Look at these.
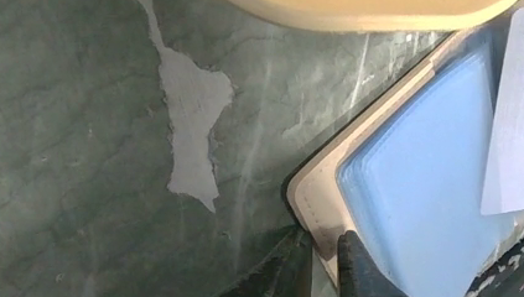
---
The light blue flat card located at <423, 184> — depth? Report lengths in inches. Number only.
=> 6.4
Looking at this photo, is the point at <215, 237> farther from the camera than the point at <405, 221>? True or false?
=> False
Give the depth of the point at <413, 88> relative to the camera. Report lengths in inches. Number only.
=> 6.0
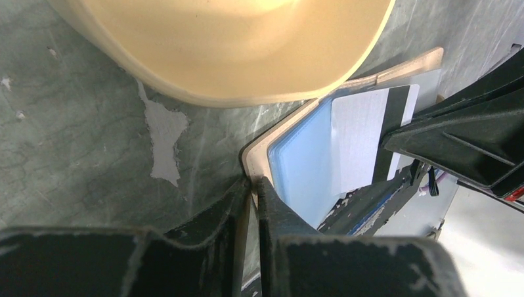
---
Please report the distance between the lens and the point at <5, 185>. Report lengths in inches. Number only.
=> 3.2
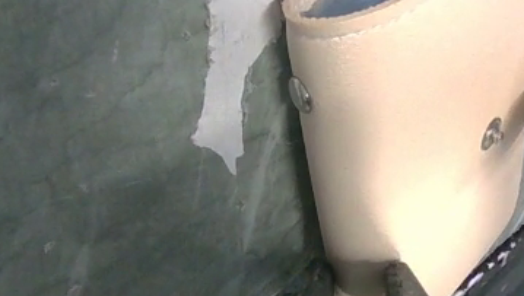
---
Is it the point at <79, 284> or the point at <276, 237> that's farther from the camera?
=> point at <276, 237>
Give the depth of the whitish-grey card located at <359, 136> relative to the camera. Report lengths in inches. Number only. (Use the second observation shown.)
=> 7.4
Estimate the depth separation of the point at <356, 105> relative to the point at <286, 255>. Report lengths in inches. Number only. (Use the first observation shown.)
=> 1.1
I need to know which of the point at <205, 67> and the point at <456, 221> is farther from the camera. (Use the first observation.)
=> point at <456, 221>
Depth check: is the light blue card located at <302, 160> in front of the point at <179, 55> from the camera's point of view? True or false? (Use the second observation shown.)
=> False
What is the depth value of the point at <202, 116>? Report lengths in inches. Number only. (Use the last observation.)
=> 4.4
